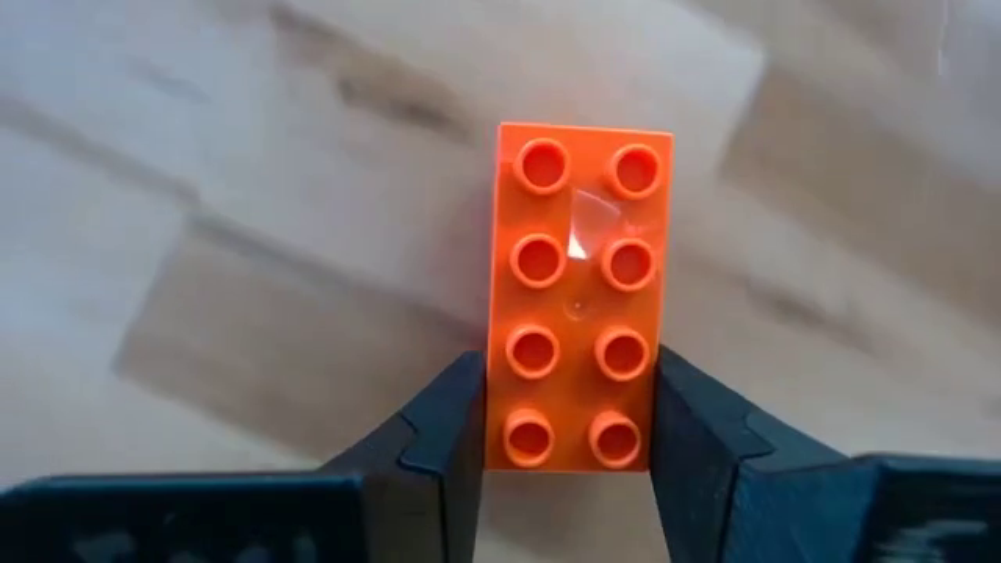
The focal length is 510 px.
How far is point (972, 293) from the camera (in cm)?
12.9
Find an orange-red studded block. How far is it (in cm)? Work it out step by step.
Position in the image: (582, 185)
Edge pixels: (566, 469), (586, 129)
Apparent span = √((586 − 566)² + (469 − 129)²) = 341 px
Actual span ≈ 5.9 cm
Distance = focal length × actual span ÷ apparent span = 510 × 5.9 ÷ 341 = 8.8 cm
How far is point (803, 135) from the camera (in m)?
0.123
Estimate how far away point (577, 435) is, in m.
0.089
